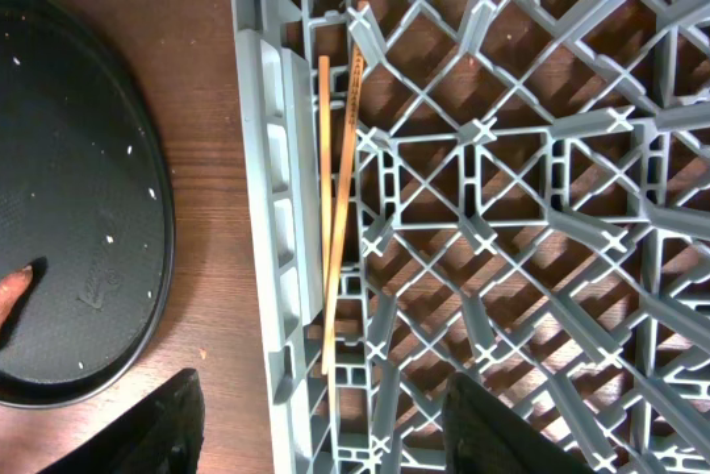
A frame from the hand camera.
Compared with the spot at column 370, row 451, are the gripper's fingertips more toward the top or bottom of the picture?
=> top
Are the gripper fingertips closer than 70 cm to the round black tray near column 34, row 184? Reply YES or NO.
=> YES
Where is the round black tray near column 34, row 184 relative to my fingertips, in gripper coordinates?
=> 24.4 cm to the left; 4.0 cm down; 27.7 cm forward
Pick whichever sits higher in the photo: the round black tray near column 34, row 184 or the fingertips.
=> the round black tray near column 34, row 184
